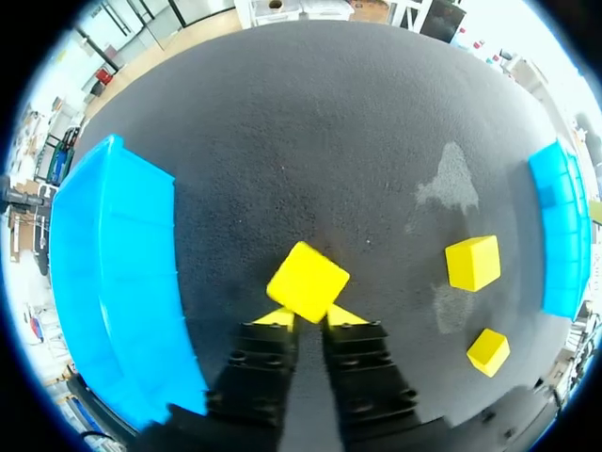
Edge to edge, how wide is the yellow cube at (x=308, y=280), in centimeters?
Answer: about 3.5 centimeters
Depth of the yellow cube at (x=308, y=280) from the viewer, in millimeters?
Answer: about 101 millimeters
